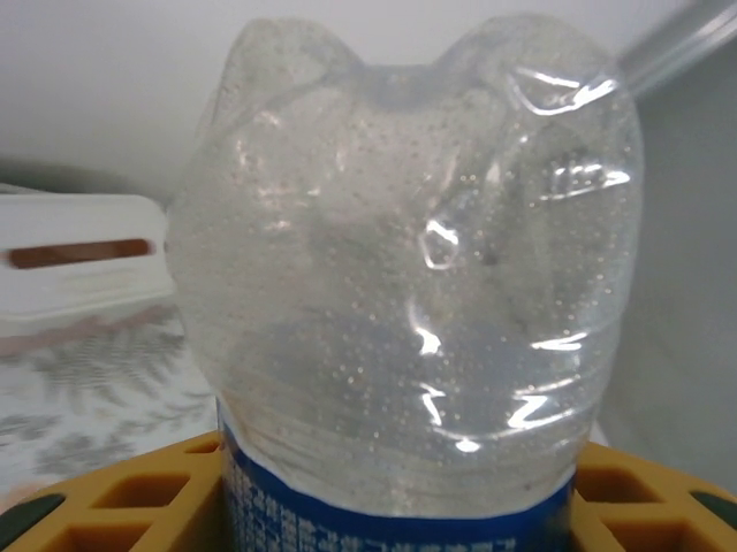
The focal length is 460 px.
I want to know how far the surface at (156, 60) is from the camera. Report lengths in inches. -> Approximately 18.4 in.
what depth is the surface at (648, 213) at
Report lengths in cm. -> Estimated at 72.1 cm.
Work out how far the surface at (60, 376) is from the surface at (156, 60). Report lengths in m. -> Roughly 0.334 m.
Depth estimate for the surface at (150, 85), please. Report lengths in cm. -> About 49.0 cm.
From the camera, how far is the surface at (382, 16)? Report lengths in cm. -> It's about 51.5 cm away.
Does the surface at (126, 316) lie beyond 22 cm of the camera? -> yes
